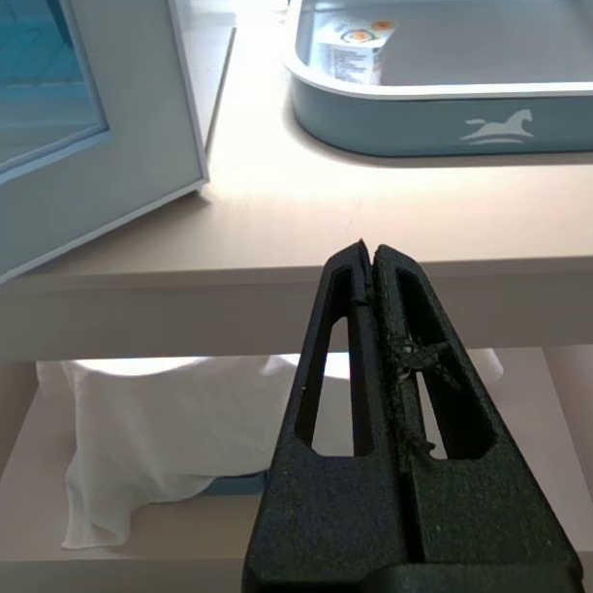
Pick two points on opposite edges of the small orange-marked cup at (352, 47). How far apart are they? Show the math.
True size ≈ 5.7 cm
Opposite edges: (313, 40), (379, 53)
Size in pixels = √((379 − 313)² + (53 − 40)²) = 67 px
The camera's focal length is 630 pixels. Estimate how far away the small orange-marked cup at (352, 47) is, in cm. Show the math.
Depth = focal length × true size / size in pixels = 630 × 5.7 / 67 = 53.6 cm
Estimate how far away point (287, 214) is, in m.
0.48
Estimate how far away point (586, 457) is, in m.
0.83
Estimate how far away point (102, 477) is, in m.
0.78
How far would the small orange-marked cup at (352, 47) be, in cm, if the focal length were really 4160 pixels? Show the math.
Depth = focal length × true size / size in pixels = 4160 × 5.7 / 67 = 353.9 cm
